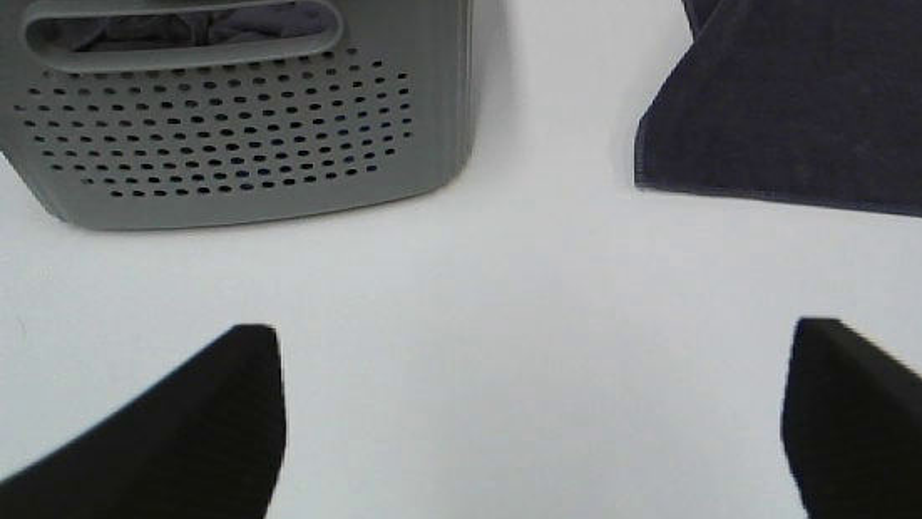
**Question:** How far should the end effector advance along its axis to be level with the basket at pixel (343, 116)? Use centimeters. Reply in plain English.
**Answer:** Something like 27.4 centimeters.

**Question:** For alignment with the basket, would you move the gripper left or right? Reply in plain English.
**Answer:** left

